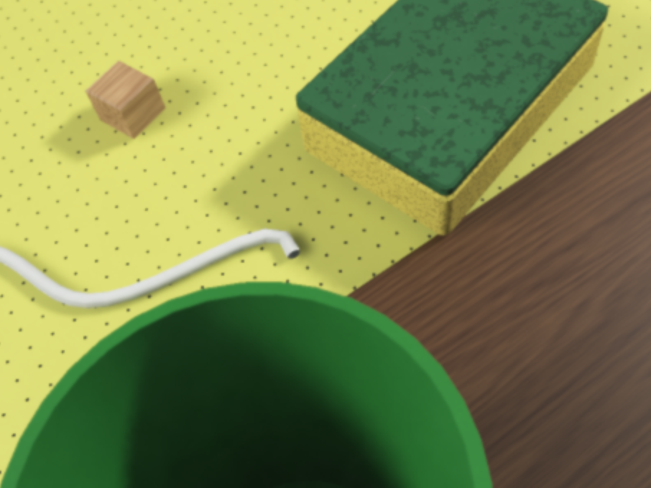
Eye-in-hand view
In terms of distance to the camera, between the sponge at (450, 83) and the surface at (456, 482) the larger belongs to the sponge at (450, 83).
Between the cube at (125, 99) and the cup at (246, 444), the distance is 6.0 in.
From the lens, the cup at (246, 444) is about 8.1 in away.
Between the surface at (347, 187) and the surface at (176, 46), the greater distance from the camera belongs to the surface at (176, 46).
